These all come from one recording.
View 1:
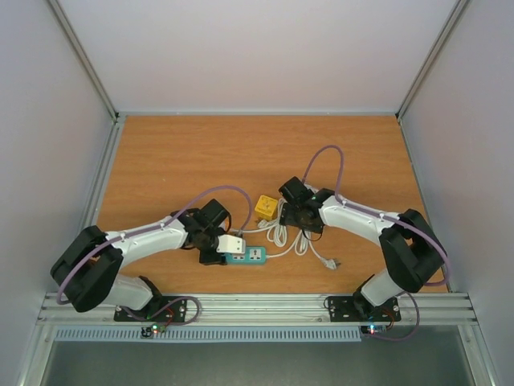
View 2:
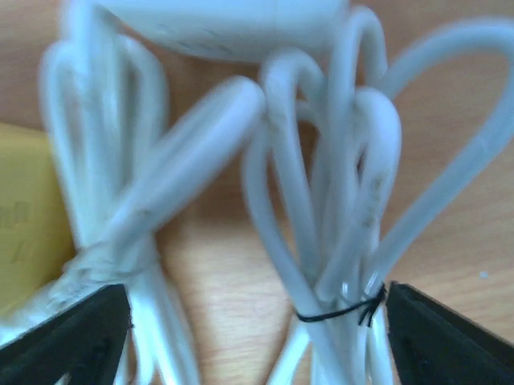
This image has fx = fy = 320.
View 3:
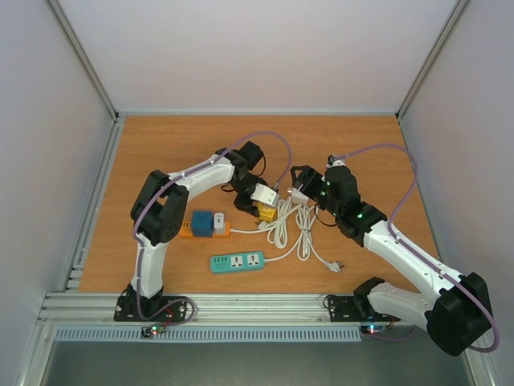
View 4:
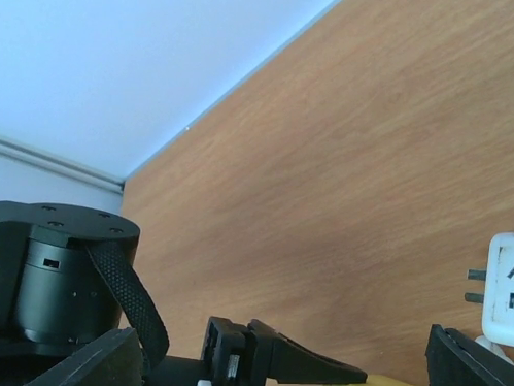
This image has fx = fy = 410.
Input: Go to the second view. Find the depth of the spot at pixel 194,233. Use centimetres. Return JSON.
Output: {"answer_cm": 12.8}
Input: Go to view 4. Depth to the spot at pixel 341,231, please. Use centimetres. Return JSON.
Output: {"answer_cm": 36.2}
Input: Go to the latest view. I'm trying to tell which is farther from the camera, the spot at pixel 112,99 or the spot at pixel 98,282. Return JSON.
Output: {"answer": "spot at pixel 112,99"}
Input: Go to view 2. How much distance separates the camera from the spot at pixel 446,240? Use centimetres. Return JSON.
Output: {"answer_cm": 11.7}
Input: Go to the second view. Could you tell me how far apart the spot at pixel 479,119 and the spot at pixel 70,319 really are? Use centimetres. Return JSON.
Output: {"answer_cm": 13.9}
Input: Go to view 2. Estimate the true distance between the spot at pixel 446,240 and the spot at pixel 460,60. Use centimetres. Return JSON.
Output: {"answer_cm": 6.5}
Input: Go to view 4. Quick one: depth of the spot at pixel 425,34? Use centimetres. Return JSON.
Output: {"answer_cm": 36.4}
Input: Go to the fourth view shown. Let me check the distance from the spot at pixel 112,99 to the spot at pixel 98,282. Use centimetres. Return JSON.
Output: {"answer_cm": 56.0}
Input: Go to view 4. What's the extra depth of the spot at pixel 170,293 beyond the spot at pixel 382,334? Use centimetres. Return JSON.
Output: {"answer_cm": 26.3}
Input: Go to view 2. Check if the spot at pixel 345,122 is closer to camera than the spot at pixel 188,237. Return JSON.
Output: {"answer": true}
